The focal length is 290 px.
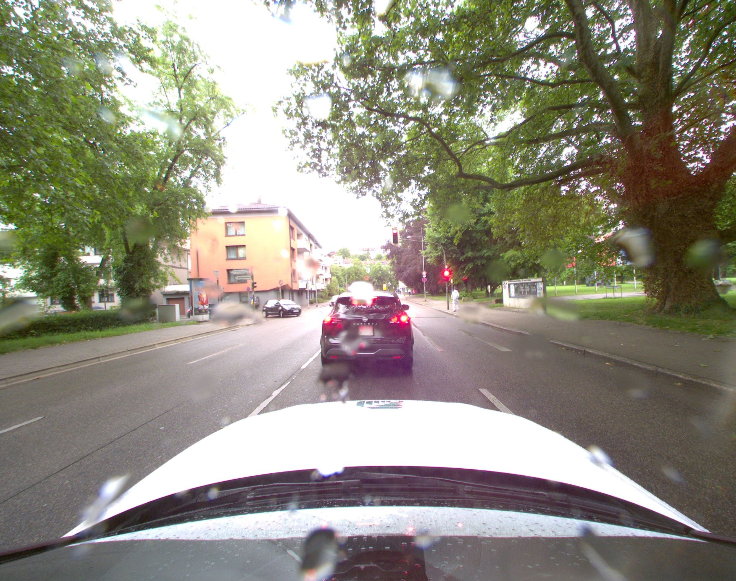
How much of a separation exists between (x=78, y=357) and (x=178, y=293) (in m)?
29.6

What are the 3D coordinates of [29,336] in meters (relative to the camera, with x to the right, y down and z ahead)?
(-14.16, 1.88, 12.41)

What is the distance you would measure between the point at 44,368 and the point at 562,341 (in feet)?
43.2

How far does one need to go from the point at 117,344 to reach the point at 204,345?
11.0 feet

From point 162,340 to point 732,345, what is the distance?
1631 centimetres

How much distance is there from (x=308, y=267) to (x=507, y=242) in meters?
26.3

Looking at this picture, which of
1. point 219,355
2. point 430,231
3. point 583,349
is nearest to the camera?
point 583,349

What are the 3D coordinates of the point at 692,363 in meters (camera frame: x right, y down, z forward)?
(5.79, 1.28, 4.94)

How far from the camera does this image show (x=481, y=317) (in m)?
14.7

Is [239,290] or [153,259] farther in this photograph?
[239,290]

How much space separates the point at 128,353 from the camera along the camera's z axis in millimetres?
9357

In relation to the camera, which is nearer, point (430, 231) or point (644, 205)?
point (644, 205)

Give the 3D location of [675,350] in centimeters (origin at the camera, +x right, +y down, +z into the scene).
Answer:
(636, 123, 574)

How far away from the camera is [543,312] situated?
13.8 meters

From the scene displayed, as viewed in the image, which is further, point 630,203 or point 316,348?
point 630,203

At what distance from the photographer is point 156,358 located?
8436 millimetres

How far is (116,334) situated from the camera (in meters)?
12.8

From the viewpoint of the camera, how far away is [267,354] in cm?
767

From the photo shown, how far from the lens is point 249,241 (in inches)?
1348

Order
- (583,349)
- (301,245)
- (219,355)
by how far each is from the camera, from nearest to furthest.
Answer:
(583,349) < (219,355) < (301,245)

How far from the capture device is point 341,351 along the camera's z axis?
16.8ft

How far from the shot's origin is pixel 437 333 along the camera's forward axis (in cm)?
1039

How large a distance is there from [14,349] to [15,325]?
4.08 m
